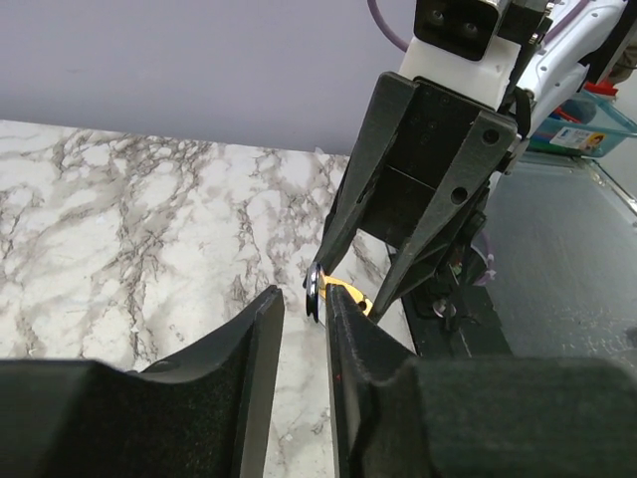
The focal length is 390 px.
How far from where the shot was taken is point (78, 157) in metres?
0.581

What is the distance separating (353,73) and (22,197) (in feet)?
1.726

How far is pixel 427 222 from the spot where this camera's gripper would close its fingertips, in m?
0.085

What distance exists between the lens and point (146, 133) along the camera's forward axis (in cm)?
69.7

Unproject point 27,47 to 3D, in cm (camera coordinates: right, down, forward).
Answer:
(-44.6, -29.8, 58.5)

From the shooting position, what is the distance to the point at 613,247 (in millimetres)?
671

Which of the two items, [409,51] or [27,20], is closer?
[409,51]

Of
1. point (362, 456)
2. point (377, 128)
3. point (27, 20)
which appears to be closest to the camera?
point (362, 456)

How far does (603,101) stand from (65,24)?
120.5 cm

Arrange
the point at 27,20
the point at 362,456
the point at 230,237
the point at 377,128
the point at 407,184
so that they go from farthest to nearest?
1. the point at 27,20
2. the point at 230,237
3. the point at 407,184
4. the point at 377,128
5. the point at 362,456

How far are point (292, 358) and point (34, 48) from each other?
1.988ft

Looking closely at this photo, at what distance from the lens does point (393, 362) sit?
0.244 feet

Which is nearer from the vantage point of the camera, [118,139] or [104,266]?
[104,266]

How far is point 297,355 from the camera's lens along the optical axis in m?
0.421

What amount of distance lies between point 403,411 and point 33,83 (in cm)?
79.7

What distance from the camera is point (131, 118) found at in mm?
674

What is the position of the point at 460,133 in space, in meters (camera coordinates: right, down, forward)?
(0.075, -0.060, 0.211)

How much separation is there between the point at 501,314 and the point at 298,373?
287 mm

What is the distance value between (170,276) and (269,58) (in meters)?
0.391

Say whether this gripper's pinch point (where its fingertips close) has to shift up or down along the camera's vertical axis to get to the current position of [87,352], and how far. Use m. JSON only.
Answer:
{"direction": "down", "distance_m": 0.088}

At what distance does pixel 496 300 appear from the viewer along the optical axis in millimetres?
530

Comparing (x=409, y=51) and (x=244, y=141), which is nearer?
(x=409, y=51)

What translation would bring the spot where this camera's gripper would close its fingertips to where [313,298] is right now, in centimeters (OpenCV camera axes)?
(0.3, 0.7, 3.2)

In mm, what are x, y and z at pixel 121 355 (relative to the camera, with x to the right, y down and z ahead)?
(-199, 110, 385)

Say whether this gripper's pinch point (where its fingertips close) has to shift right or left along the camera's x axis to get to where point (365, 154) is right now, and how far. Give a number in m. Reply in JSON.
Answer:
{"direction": "right", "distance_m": 0.031}

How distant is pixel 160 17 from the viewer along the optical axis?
574mm

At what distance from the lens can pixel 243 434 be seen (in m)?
0.082
